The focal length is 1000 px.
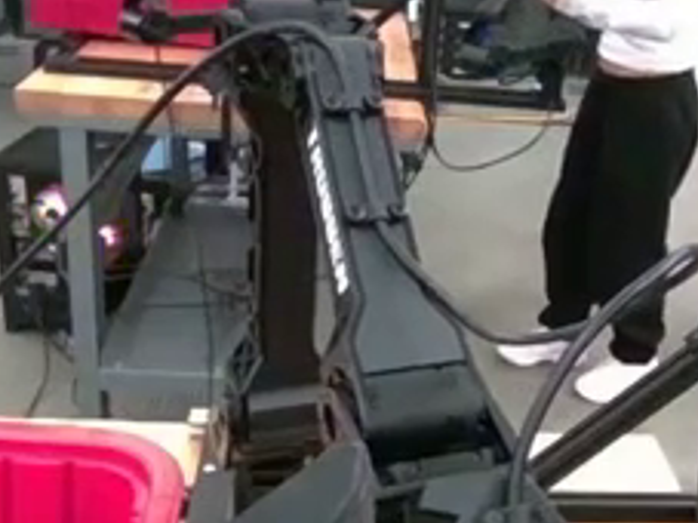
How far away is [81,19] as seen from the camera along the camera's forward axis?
216.9 cm

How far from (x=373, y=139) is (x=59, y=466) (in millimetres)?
241

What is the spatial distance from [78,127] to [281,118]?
4.553ft

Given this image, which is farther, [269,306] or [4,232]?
[4,232]

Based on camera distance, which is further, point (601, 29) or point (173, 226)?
point (173, 226)

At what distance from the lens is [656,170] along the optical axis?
7.514 ft

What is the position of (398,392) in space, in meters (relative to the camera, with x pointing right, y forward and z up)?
(0.024, 0.460, -0.061)

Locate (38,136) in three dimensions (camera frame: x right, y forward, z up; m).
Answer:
(-0.795, 2.695, 0.319)

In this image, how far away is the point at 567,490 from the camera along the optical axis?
0.834m

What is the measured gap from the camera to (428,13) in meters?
2.140

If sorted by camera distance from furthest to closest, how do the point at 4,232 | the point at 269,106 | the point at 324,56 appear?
the point at 4,232 > the point at 269,106 > the point at 324,56

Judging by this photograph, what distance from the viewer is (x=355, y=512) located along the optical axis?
8.9 cm

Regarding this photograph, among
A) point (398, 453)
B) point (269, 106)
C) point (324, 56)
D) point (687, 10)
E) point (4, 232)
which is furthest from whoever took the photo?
point (4, 232)

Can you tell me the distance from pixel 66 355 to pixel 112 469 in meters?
2.143

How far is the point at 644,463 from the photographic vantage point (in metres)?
0.883

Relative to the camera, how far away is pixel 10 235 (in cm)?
258.2

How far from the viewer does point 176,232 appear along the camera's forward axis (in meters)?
2.791

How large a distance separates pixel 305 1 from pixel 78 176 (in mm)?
1517

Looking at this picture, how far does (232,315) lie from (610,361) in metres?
1.101

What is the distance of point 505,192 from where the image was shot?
3.944 meters

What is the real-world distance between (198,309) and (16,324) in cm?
57.9

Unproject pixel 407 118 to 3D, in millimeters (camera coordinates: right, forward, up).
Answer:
(118, 1951, 276)

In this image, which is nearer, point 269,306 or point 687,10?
point 269,306
